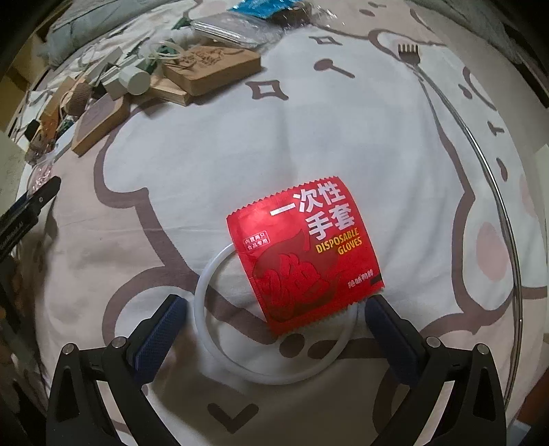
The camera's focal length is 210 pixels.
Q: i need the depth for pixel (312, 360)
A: 91 millimetres
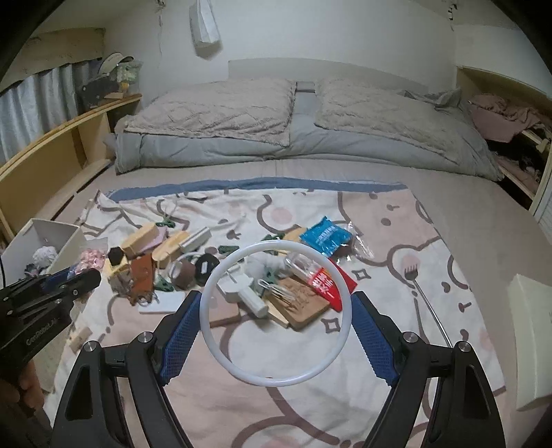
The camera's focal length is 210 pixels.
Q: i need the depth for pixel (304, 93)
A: 846 millimetres
